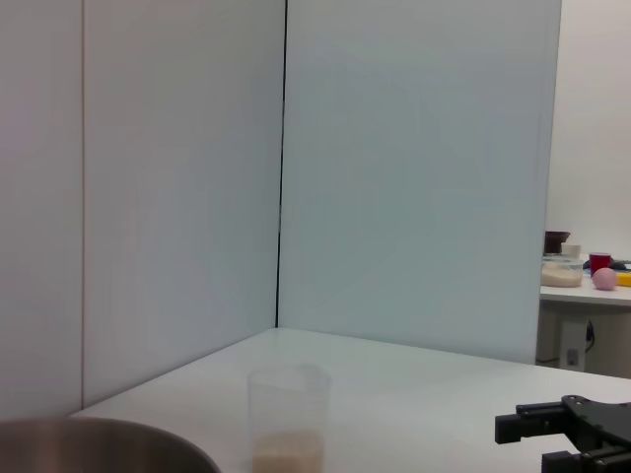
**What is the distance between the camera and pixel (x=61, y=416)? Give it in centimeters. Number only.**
60.4

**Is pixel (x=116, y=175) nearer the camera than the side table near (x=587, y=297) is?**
yes

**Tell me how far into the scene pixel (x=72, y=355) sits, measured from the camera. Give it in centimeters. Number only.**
60.8

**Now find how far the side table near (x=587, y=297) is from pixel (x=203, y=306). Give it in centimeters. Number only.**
120.6

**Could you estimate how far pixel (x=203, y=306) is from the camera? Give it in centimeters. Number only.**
79.9

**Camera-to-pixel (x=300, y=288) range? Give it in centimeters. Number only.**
96.4

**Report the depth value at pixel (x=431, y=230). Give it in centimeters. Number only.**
87.5

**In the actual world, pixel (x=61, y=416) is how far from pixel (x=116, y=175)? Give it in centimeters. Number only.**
25.0

